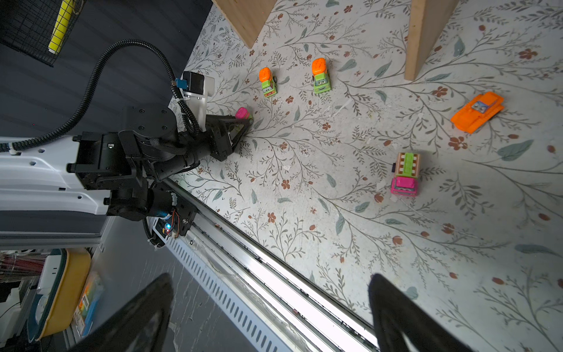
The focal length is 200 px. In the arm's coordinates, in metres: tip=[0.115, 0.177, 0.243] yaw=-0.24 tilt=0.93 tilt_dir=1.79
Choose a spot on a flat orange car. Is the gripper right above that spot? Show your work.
Flat orange car: at (477, 110)
Where the gripper would land: (351, 257)
Gap right in the picture ≈ 0.167 m
Gap up in the picture ≈ 0.158 m
Picture right, in the arm's axes = (cos(yaw), sin(yaw)) = (cos(-0.24), sin(-0.24)) = (0.971, -0.238)
Picture up, in the arm's axes = (-sin(yaw), cos(yaw)) = (0.238, 0.971)
Move = gap right × picture right + gap up × picture up = 0.167 × (0.971, -0.238) + 0.158 × (0.238, 0.971) = (0.200, 0.114) m
Target = tip + move = (0.115, 0.177) + (0.200, 0.114) = (0.315, 0.291) m
Length of the move = √(0.200² + 0.114²) = 0.230 m
Lined up (within 0.02 m)? 0.230 ≥ 0.02, so no
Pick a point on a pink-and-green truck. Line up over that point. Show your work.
Pink-and-green truck: at (405, 176)
Where the gripper would land: (351, 257)
Gap right in the picture ≈ 0.082 m
Gap up in the picture ≈ 0.093 m
Picture right, in the arm's axes = (cos(yaw), sin(yaw)) = (cos(-0.24), sin(-0.24)) = (0.971, -0.238)
Picture up, in the arm's axes = (-sin(yaw), cos(yaw)) = (0.238, 0.971)
Move = gap right × picture right + gap up × picture up = 0.082 × (0.971, -0.238) + 0.093 × (0.238, 0.971) = (0.102, 0.071) m
Target = tip + move = (0.115, 0.177) + (0.102, 0.071) = (0.217, 0.248) m
Length of the move = √(0.102² + 0.071²) = 0.124 m
Lined up before the move (within 0.02 m)? 0.124 ≥ 0.02, so no
